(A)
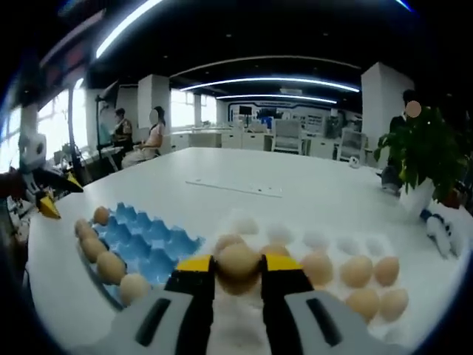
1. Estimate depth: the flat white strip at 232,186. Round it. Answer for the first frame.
Around 17 inches
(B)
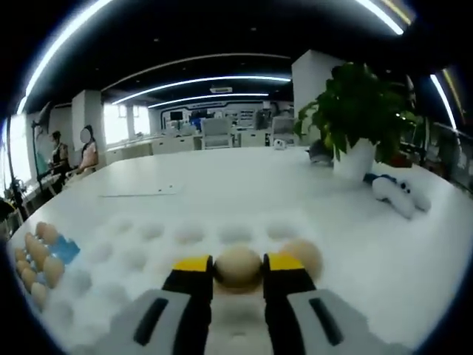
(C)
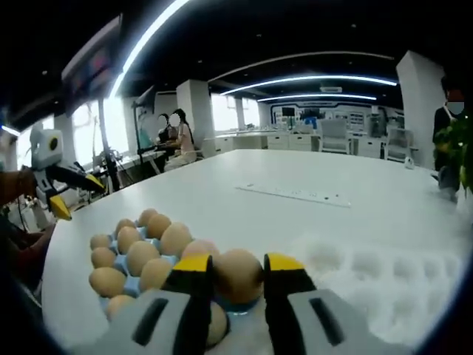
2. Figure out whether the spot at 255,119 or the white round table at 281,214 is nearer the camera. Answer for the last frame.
The white round table at 281,214
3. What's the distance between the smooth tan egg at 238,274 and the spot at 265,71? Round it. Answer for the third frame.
Around 193 inches
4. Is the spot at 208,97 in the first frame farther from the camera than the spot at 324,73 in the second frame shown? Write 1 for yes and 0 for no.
1
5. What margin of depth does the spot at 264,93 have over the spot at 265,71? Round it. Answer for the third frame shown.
Around 84 inches
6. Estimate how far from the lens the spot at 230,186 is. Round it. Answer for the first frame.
Around 17 inches
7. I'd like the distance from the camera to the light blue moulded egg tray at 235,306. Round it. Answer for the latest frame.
Around 4 inches
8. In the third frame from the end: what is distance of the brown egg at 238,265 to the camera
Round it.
Around 4 inches
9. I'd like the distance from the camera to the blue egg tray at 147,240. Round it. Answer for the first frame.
Around 7 inches
